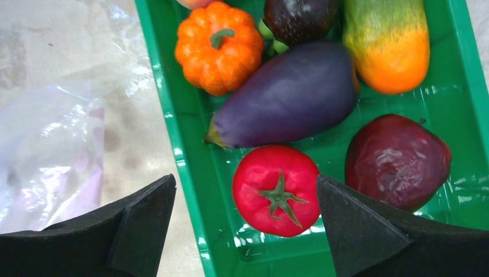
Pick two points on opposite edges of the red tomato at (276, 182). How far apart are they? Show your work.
Real size ≈ 7.5 cm
Opposite edges: (276, 145), (276, 235)
Apparent size = 235 − 145 = 90 px
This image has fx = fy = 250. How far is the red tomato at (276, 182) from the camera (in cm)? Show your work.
Depth = focal length × real size ÷ apparent size = 250 × 7.5 ÷ 90 = 20.8 cm
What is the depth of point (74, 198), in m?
0.313
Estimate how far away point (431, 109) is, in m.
0.227
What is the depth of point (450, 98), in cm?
19.8
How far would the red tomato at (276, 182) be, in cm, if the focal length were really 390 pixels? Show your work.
Depth = focal length × real size ÷ apparent size = 390 × 7.5 ÷ 90 = 32.5 cm
